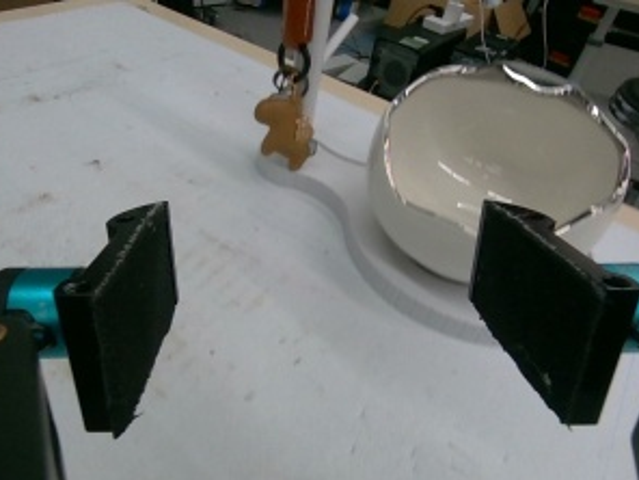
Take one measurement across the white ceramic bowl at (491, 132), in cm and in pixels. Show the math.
Physical size ≈ 13.4 cm
Edges: (369, 196), (616, 134)
Size in pixels = √((616 - 369)² + (196 - 134)²) = 255 px
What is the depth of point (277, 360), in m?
0.246
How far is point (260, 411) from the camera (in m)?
0.224
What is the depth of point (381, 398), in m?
0.237
